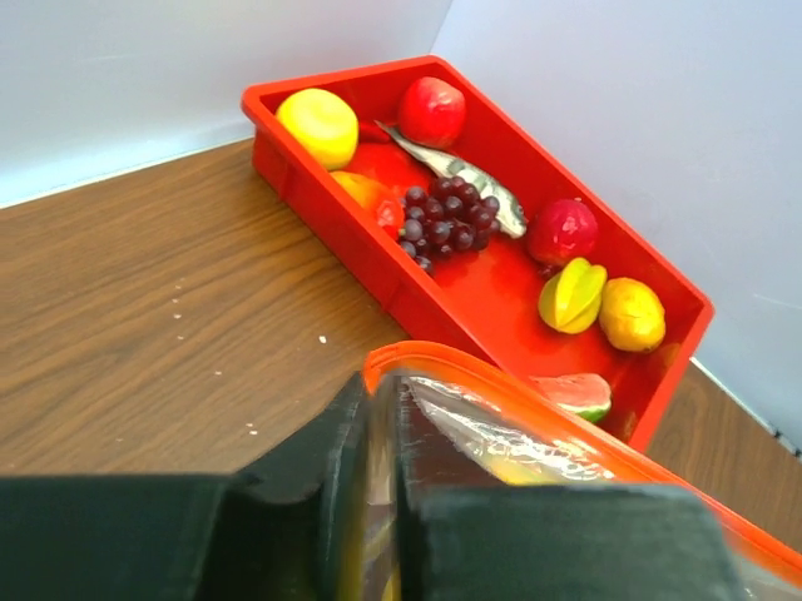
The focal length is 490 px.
Q1. Along the approach direction, how far is the starfruit at (x=569, y=303) past the fingertips?
a: 23.5 cm b: 86.0 cm c: 44.9 cm d: 164.7 cm
A1. a

Q2. fingers to the red tray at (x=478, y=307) how far
a: 48.6 cm b: 97.5 cm c: 68.8 cm d: 34.3 cm
A2. d

Q3. Is the gripper to the left of the starfruit at (x=569, y=303) in the image?
a: No b: Yes
A3. b

